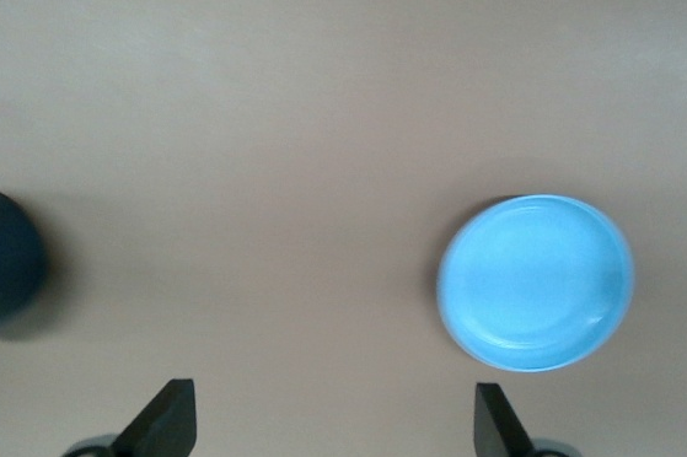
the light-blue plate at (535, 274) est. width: 207 millimetres.
